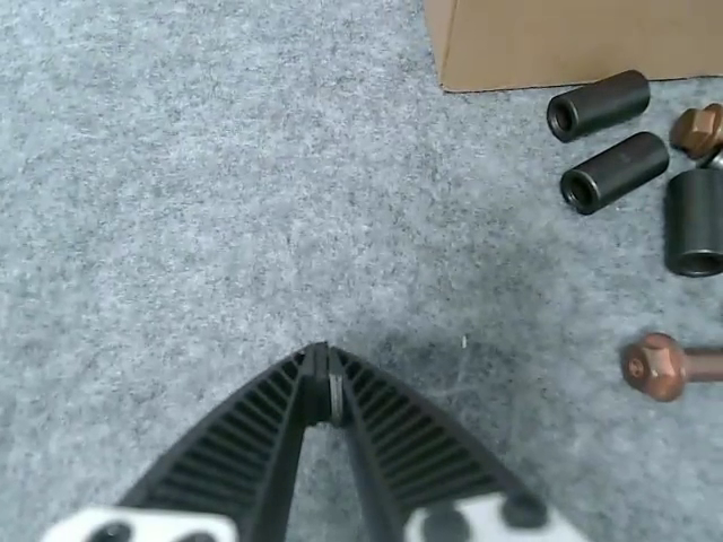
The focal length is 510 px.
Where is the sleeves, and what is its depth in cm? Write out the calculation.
Position in the image: (616, 172)
Opposite edges: (603, 152), (626, 193)
Apparent span = √((626 − 603)² + (193 − 152)²) = 47 px
Real span ≈ 1.7 cm
Depth = focal length × real span ÷ apparent span = 510 × 1.7 ÷ 47 = 18.4 cm
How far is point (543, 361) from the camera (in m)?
0.166
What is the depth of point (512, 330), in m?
0.170
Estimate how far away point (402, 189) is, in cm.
19.4
